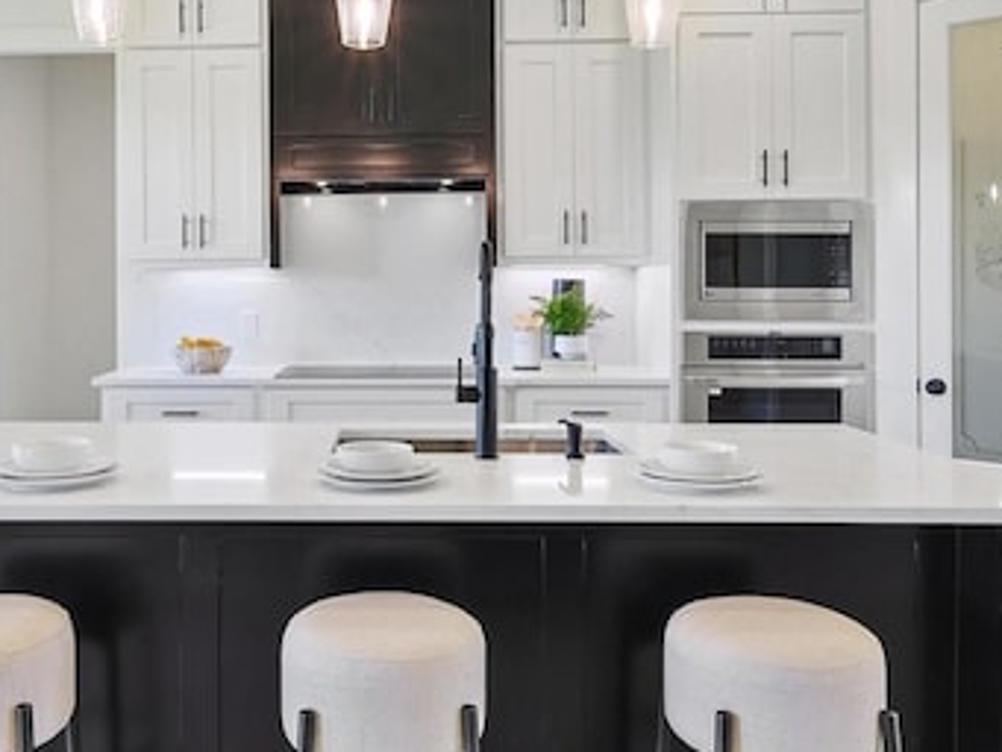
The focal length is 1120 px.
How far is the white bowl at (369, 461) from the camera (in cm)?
209.8
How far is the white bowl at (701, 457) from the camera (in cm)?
206.4
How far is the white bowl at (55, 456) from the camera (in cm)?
210.5
